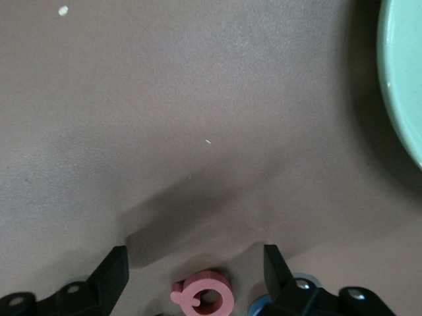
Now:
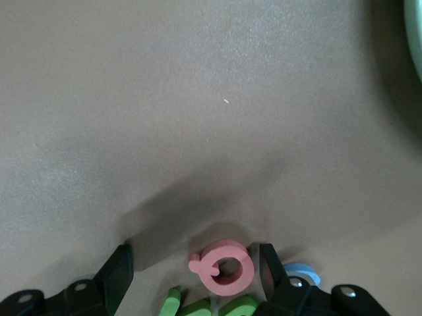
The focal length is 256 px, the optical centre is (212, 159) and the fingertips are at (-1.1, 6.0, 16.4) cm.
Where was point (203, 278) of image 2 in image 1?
[184, 309]
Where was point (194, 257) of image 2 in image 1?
[176, 288]
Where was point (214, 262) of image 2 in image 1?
[195, 293]
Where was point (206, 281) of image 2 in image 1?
[187, 311]
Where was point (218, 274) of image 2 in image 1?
[199, 304]
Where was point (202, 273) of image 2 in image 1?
[183, 304]
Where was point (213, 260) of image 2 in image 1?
[194, 291]
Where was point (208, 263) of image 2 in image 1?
[189, 294]
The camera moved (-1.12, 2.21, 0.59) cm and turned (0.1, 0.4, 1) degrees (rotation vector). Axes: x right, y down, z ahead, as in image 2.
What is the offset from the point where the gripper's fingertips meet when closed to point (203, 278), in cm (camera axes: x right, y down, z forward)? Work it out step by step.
Same point in image 1: (184, 309)
Lens distortion: small
With the camera's turn undone = (184, 309) rotated by (-0.1, -0.4, -1) degrees = (185, 310)
Disparity in y = 310 - 278 = 32 px
Pixels from centre = 310 - 159 = 151 px
Depth = (focal length · move down - pixels from centre · move ahead) / disparity = (256 · 2.21 - 151 · 0.59) / 32 = (565.76 - 89.09) / 32 = 476.67 / 32 = 14.9 cm
Right of the camera = (x - centre x) · depth / focal length = (203 - 212) · 14.9 / 256 = -0.5 cm
Down from the camera = (y - centre y) · depth / focal length = (278 - 159) · 14.9 / 256 = 6.9 cm
From the fingertips = (right, down, depth) - fingertips = (-0.5, 6.9, 14.9) - (-1.1, 6.0, 16.4) = (0.6, 0.9, -1.5) cm
Between the fingers? yes
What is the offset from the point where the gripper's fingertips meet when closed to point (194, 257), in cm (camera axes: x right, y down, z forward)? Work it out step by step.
Same point in image 1: (176, 288)
Lens distortion: small
With the camera's turn undone = (176, 288) rotated by (-0.1, -0.4, -1) degrees = (176, 289)
Disparity in y = 289 - 257 = 32 px
Pixels from centre = 289 - 159 = 130 px
Depth = (focal length · move down - pixels from centre · move ahead) / disparity = (256 · 2.21 - 130 · 0.59) / 32 = (565.76 - 76.7) / 32 = 489.06 / 32 = 15.3 cm
Right of the camera = (x - centre x) · depth / focal length = (194 - 212) · 15.3 / 256 = -1.1 cm
Down from the camera = (y - centre y) · depth / focal length = (257 - 159) · 15.3 / 256 = 5.9 cm
From the fingertips = (right, down, depth) - fingertips = (-1.1, 5.9, 15.3) - (-1.1, 6.0, 16.4) = (0.0, -0.1, -1.1) cm
Between the fingers? yes
